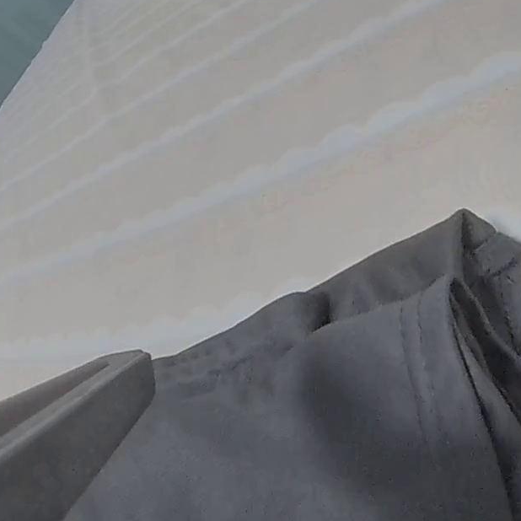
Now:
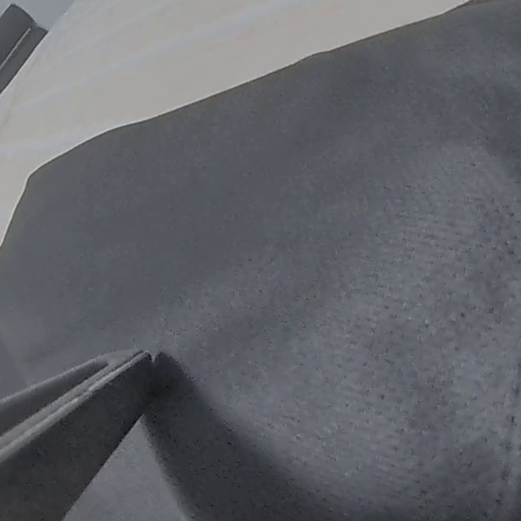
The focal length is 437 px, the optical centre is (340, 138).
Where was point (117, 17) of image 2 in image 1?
[26, 197]
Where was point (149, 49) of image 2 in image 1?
[77, 246]
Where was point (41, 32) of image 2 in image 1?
out of view
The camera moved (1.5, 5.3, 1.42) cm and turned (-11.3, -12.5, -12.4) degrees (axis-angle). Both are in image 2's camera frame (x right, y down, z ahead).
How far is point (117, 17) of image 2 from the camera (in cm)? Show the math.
Match in image 1: (26, 197)
Lens distortion: too large to triangulate
Estimated depth ≈ 47.6 cm
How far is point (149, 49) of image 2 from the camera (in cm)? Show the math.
Match in image 1: (77, 246)
Lens distortion: too large to triangulate
Estimated depth ≈ 33.1 cm
